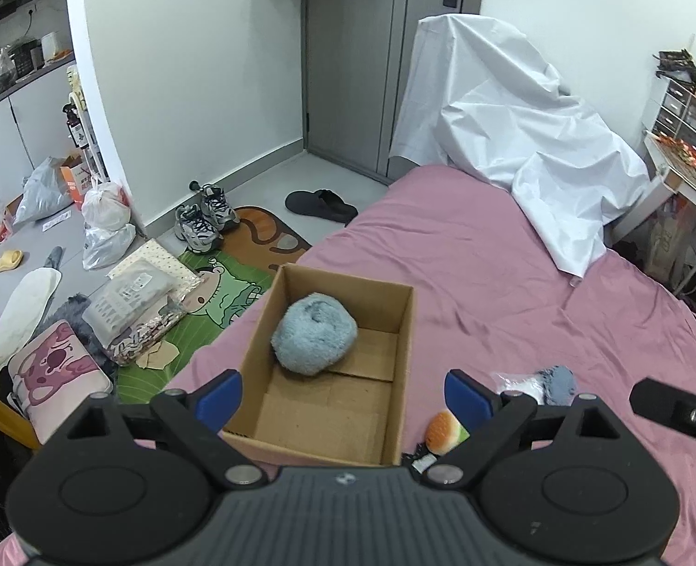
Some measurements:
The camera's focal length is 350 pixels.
Which is nearer to the camera, would you say: pixel (x=152, y=493) or pixel (x=386, y=149)?
pixel (x=152, y=493)

Is pixel (x=475, y=375) more distant from the camera than 0.95 meters? Reply YES or NO.
NO

I'm wondering how far pixel (x=386, y=149) is from pixel (x=562, y=125). I need it in metres.
0.834

Estimate how far pixel (x=200, y=81) lies from pixel (x=475, y=375) in the physical scene. I need it in metres.
1.280

